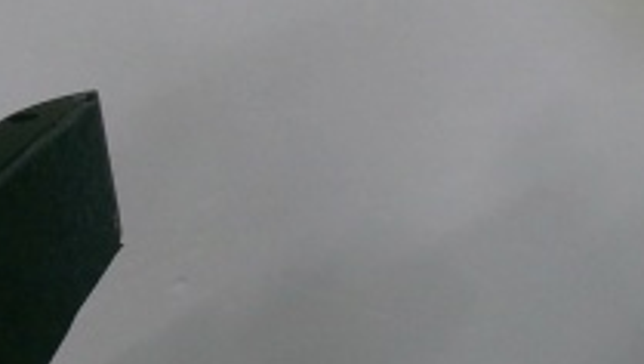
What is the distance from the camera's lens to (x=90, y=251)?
92 mm

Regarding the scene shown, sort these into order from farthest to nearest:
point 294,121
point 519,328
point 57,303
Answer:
1. point 294,121
2. point 519,328
3. point 57,303

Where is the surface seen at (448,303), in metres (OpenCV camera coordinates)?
(0.026, 0.024, 0.135)

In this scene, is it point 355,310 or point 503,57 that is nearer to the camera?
point 355,310

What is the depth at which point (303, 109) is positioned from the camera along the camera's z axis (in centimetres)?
15.6

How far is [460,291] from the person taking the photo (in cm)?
13.6

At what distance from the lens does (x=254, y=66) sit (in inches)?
6.37

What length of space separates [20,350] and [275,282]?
6.5 centimetres

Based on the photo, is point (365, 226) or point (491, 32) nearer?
point (365, 226)

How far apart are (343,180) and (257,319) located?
0.035m

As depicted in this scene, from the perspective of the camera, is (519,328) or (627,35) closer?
(519,328)

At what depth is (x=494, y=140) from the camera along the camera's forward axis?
0.152 meters

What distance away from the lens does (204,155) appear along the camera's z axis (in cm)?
15.1

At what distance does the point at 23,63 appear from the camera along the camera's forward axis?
163 mm

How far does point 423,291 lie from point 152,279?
55mm

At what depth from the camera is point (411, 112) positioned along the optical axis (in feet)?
0.510

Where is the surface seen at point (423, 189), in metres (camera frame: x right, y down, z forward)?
(0.022, 0.002, 0.147)

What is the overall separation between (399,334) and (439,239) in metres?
0.022

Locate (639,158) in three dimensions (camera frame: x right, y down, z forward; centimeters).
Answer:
(7.3, -0.5, 15.0)

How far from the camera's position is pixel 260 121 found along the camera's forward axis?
15.5 centimetres

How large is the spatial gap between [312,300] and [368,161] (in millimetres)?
34

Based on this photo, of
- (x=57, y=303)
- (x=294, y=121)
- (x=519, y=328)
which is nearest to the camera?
(x=57, y=303)
